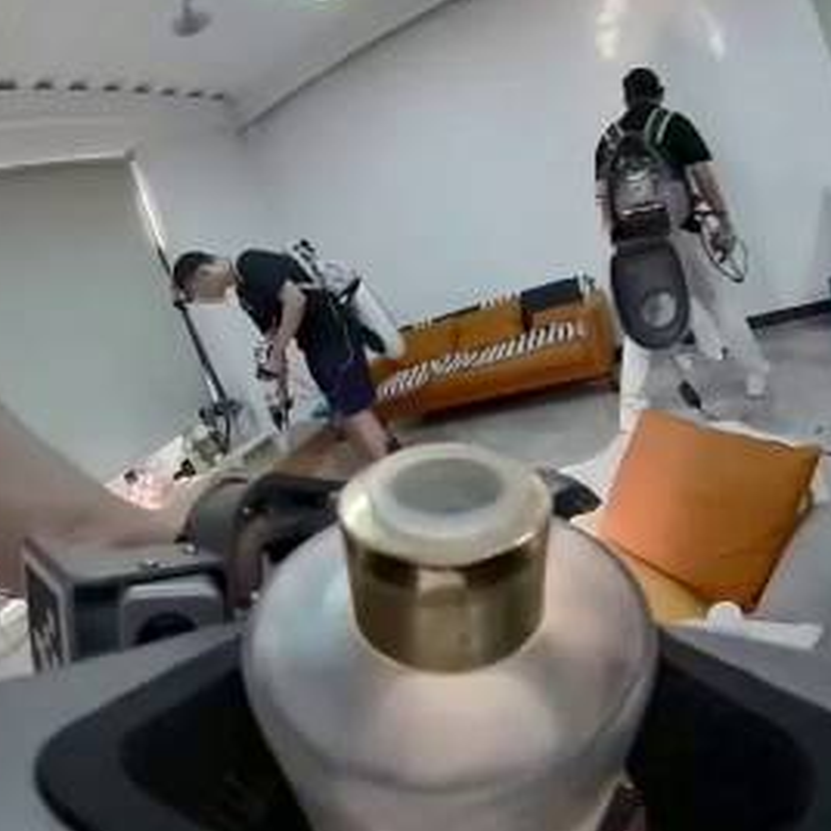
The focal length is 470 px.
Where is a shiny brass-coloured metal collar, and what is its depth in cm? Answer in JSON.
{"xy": [448, 575], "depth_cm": 5.8}
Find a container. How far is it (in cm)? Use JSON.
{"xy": [448, 717], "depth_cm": 5.9}
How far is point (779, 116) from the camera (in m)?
2.29
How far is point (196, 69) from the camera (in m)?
2.67
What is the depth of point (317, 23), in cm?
273.9
